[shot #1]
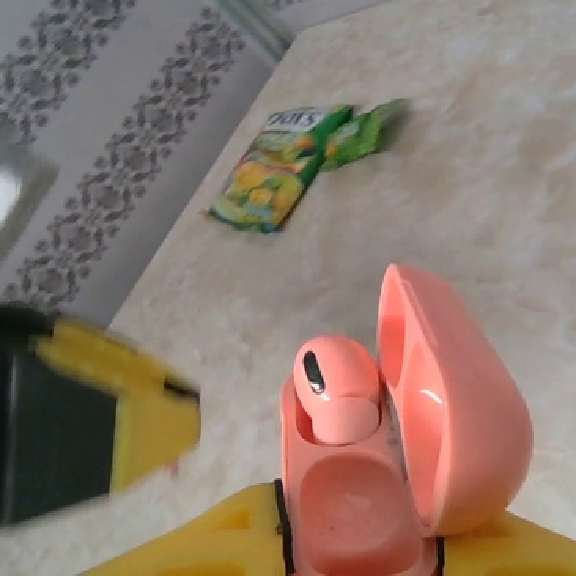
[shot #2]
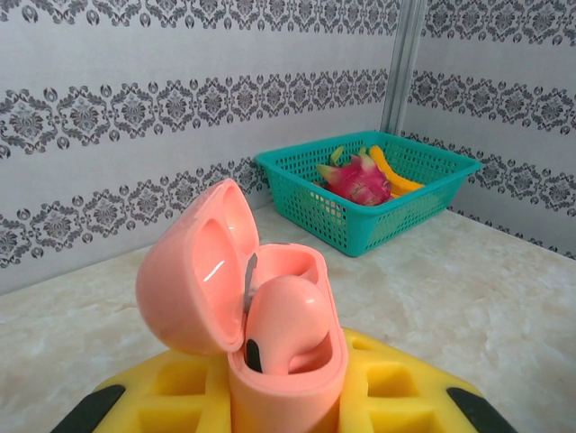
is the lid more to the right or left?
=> Left.
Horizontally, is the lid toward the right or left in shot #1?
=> Right.
